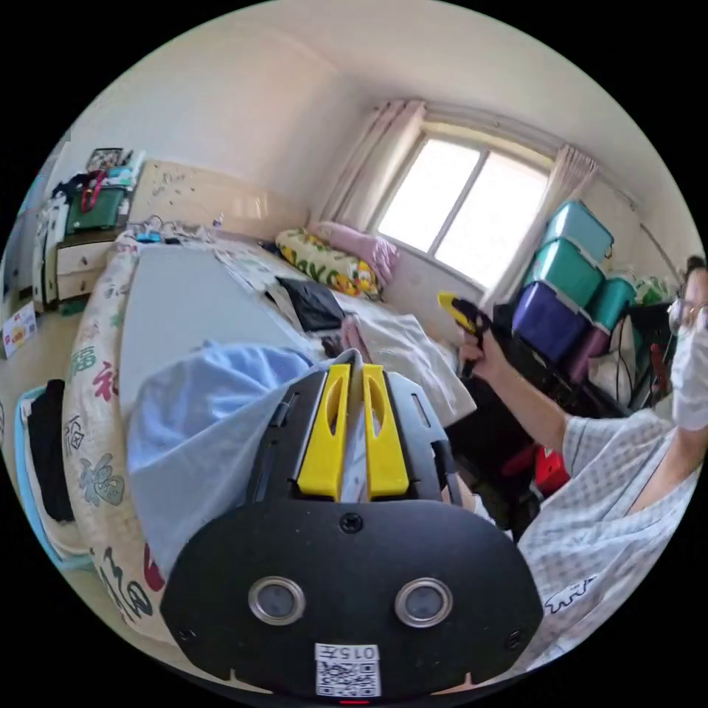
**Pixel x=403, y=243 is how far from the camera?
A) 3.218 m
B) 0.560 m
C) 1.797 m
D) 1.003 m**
C) 1.797 m

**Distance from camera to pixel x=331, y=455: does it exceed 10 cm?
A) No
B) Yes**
A) No

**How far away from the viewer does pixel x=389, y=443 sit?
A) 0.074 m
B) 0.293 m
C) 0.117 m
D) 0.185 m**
A) 0.074 m

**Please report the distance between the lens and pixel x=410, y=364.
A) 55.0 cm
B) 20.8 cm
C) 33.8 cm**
A) 55.0 cm

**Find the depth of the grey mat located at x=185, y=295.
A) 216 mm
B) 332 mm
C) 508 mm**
C) 508 mm

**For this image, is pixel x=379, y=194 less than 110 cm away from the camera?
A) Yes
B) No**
B) No

